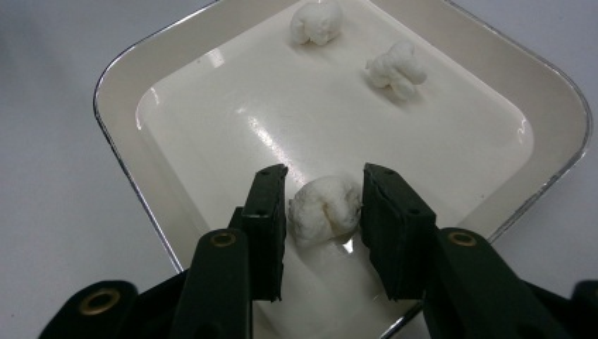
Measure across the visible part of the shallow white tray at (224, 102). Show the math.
Physical span ≈ 17.2 cm
Edges: (112, 142), (582, 98)
Span in pixels = √((582 - 112)² + (142 - 98)²) = 472 px
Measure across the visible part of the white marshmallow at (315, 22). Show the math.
Physical span ≈ 2.3 cm
Edges: (291, 22), (340, 22)
Span in pixels = 340 - 291 = 49 px
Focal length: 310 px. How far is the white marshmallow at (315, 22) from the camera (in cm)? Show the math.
Depth = focal length · physical span / span in pixels = 310 · 2.3 / 49 = 14.6 cm
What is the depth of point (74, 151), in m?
0.137
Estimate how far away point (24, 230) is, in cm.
12.1
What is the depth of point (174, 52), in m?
0.146
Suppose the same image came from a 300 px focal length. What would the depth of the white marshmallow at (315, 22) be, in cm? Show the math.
Depth = focal length · physical span / span in pixels = 300 · 2.3 / 49 = 14.1 cm
